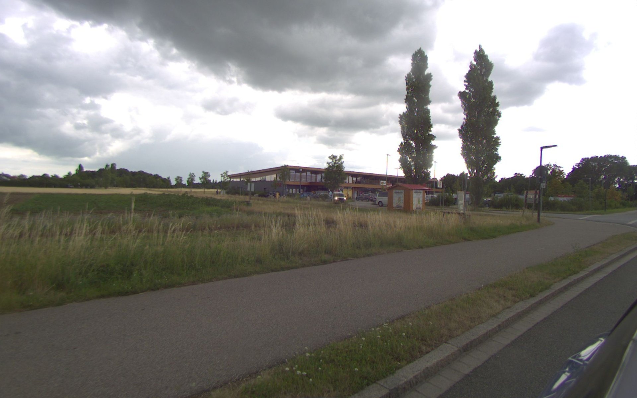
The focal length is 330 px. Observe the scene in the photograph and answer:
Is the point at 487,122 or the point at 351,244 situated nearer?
the point at 351,244

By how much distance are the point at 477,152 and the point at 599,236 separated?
776 inches

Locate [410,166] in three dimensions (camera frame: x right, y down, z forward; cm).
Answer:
(1075, -304, 3688)

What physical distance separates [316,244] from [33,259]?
17.8 feet

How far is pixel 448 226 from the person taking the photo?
13.5m

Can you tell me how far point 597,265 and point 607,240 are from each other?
546 centimetres

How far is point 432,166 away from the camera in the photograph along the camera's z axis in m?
36.9

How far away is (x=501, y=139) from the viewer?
30.4m

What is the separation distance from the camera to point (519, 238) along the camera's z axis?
11507 mm

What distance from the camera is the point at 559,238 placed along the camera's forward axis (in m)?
11.3

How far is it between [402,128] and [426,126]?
2.59 m

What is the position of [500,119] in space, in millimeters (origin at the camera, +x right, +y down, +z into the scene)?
(17605, -6889, 31142)

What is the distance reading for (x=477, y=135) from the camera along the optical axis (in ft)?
102

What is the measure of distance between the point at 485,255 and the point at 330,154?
136 ft

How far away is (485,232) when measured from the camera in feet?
41.5

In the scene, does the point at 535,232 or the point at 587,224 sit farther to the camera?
the point at 587,224

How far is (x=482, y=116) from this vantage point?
99.0ft

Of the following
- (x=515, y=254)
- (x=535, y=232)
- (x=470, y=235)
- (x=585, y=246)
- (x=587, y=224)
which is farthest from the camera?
(x=587, y=224)

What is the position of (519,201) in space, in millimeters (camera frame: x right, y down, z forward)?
(25388, 774, 40740)

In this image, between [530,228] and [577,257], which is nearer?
[577,257]

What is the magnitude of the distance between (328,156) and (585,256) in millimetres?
42091

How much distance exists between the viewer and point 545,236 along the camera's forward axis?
1209 centimetres

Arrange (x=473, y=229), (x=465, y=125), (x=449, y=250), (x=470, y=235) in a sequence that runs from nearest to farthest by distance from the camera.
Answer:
(x=449, y=250)
(x=470, y=235)
(x=473, y=229)
(x=465, y=125)
